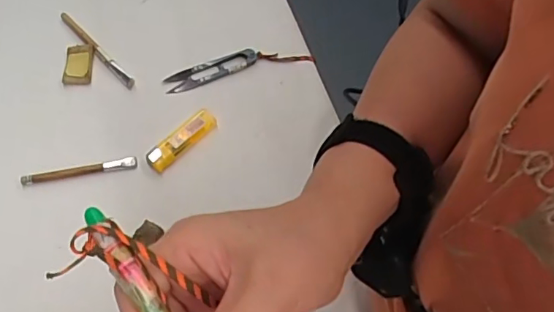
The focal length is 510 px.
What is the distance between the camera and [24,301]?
0.42 metres

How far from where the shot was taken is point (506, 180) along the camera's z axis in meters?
0.24

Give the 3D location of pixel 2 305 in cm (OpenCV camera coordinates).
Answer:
(-23.6, 13.0, 41.7)

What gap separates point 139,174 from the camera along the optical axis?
18.97 inches

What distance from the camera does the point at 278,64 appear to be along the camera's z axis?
553 millimetres

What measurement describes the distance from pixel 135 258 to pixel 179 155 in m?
0.27

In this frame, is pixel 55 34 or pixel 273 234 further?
pixel 55 34

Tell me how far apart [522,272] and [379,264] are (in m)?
0.10

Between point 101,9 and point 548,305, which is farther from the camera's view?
point 101,9

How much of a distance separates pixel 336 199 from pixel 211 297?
7.8cm

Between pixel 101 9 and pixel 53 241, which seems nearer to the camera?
pixel 53 241

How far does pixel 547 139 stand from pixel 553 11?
0.05 m

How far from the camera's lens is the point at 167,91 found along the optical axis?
52.4 cm

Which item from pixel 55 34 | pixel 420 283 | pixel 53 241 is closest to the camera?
pixel 420 283

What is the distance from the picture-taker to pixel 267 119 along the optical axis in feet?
1.74

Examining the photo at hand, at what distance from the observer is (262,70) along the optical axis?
54.9 cm

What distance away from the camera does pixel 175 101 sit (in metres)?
0.53

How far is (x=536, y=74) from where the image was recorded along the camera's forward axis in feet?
0.74

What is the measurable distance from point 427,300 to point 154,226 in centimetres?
22.6

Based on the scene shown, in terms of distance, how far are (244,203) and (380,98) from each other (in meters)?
0.21

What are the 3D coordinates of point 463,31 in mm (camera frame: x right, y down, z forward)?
(117, -83, 360)

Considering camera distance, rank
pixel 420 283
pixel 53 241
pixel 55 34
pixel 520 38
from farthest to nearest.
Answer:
pixel 55 34 → pixel 53 241 → pixel 420 283 → pixel 520 38

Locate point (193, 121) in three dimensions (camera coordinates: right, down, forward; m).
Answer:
(-0.084, -0.034, 0.499)
